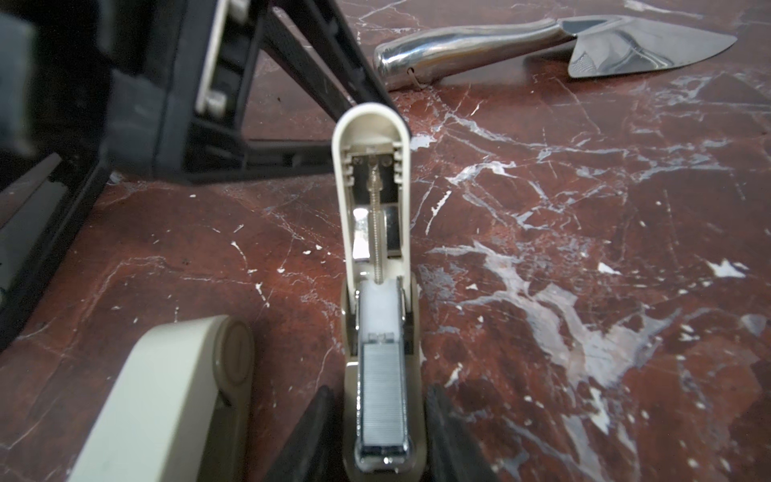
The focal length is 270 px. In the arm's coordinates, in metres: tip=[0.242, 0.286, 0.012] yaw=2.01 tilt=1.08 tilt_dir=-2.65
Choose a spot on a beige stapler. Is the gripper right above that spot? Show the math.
Beige stapler: pixel (378, 300)
Spot straight below the gripper: (372, 398)
Error right in the image ≈ 0.004 m
Error up in the image ≈ 0.027 m
Image right, in the arm's axes = (cos(yaw), sin(yaw)) = (cos(2.01), sin(2.01)) = (-0.425, 0.905)
Image up, in the arm's axes = (-sin(yaw), cos(yaw)) = (-0.905, -0.425)
Move = error right × image right + error up × image up = 0.004 × (-0.425, 0.905) + 0.027 × (-0.905, -0.425) = (-0.026, -0.008) m
Target = tip + move = (0.242, 0.286) + (-0.026, -0.008) = (0.216, 0.278) m
Distance to move = √((-0.026)² + (-0.008)²) = 0.027 m
Lined up (within 0.02 m)? 0.027 ≥ 0.02, so no
